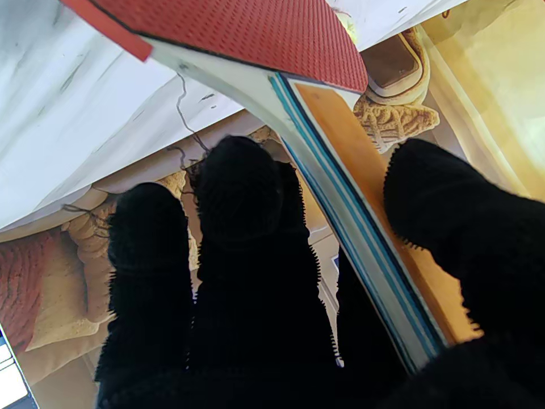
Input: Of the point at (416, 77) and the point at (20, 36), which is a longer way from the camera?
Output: point at (416, 77)
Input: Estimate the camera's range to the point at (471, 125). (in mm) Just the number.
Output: 514
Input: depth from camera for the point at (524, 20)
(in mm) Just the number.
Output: 540
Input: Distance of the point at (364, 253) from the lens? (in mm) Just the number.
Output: 90
